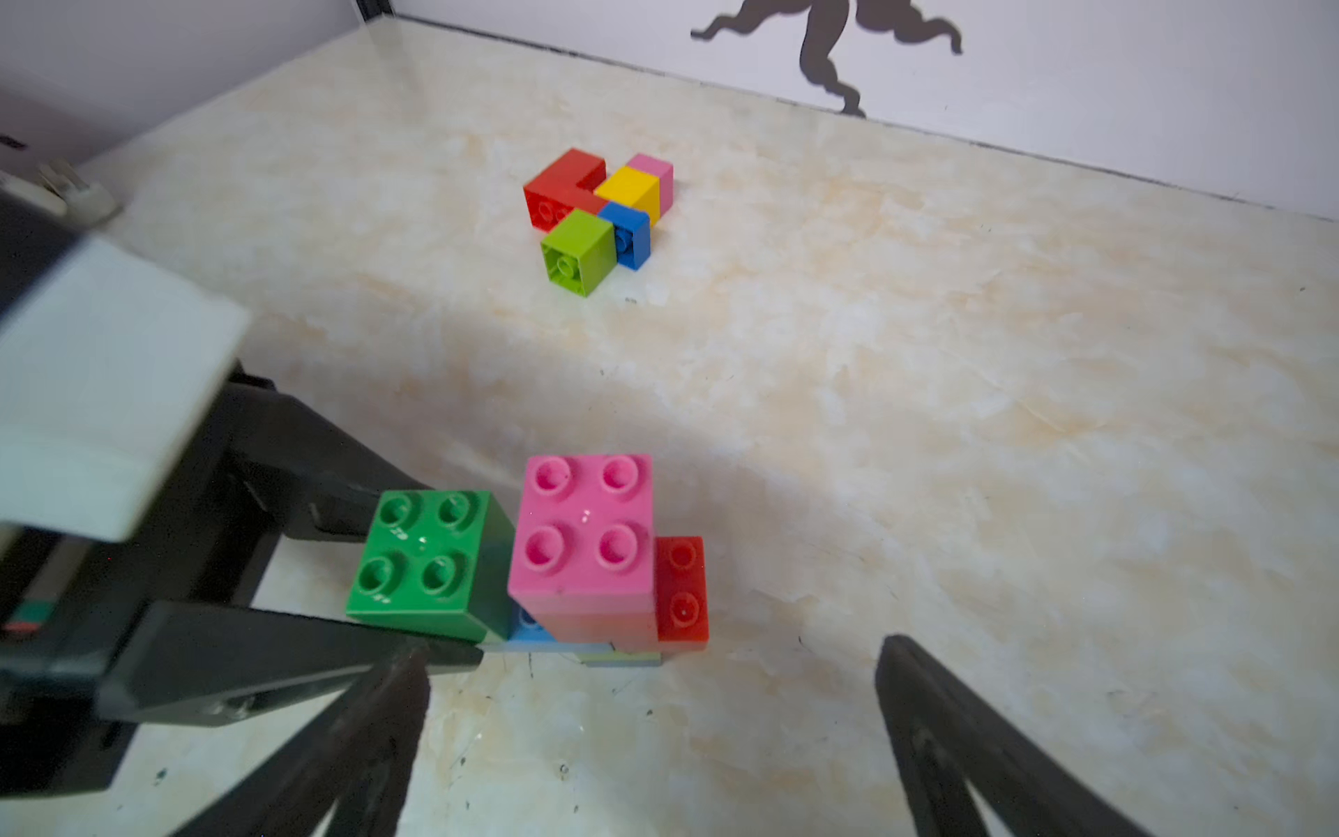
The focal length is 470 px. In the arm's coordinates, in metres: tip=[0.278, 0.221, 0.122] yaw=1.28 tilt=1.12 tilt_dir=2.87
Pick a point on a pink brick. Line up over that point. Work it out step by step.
Pink brick: at (583, 536)
Spot straight below the gripper: (665, 729)
Offset right in the image ≈ -0.017 m
Offset up in the image ≈ 0.026 m
Image right, in the arm's axes = (cos(yaw), sin(yaw)) = (cos(1.28), sin(1.28)) = (0.287, 0.958)
Image up, in the arm's axes = (-sin(yaw), cos(yaw)) = (-0.958, 0.287)
Move = offset right * image right + offset up * image up = -0.017 * (0.287, 0.958) + 0.026 * (-0.958, 0.287) = (-0.030, -0.009) m
Goal = tip + move = (0.278, 0.221) + (-0.030, -0.009) = (0.248, 0.212) m
Distance to move = sqrt((-0.030)^2 + (-0.009)^2) = 0.031 m
Already lined up (within 0.02 m)? 0.031 >= 0.02, so no
